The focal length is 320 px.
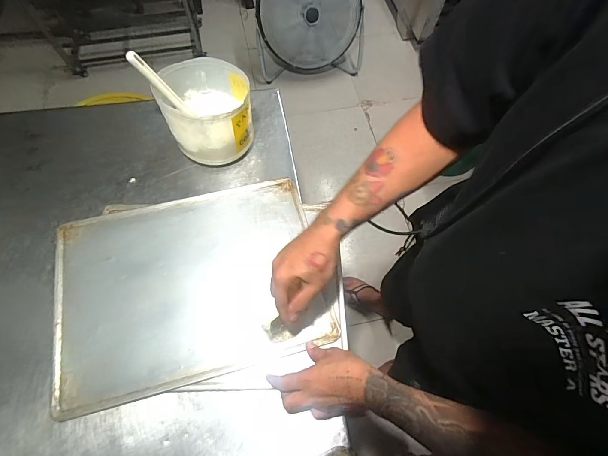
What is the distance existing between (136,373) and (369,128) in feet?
5.26

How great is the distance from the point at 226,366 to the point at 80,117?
2.063ft

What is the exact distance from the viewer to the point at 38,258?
1.916ft

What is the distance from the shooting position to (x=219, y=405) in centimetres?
51.2

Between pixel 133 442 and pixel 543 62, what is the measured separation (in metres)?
0.66

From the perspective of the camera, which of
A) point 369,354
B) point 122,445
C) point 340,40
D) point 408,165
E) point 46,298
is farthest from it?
point 340,40

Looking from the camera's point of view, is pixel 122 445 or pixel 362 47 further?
pixel 362 47

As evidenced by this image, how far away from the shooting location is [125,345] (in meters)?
0.52

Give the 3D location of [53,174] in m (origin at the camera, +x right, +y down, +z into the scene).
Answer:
(-0.512, -0.109, 0.650)

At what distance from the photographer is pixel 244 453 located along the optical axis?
0.48 metres

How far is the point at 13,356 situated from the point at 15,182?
0.34 metres

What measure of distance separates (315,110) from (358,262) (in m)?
0.92

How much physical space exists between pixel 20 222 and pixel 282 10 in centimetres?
152.6

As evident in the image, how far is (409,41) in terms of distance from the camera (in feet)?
6.49

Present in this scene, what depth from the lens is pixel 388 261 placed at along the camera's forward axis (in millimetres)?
1402

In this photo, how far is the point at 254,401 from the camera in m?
0.52

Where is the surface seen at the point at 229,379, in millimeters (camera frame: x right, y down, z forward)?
(-120, 244, 512)

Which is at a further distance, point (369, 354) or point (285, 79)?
point (285, 79)

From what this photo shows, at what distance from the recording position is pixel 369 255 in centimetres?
140.5

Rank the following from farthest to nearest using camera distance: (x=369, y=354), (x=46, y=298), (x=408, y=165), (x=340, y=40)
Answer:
(x=340, y=40) > (x=369, y=354) > (x=46, y=298) > (x=408, y=165)

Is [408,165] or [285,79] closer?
[408,165]

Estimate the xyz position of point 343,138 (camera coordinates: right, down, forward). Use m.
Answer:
(0.215, -0.486, 1.725)

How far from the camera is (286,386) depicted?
47.5 centimetres
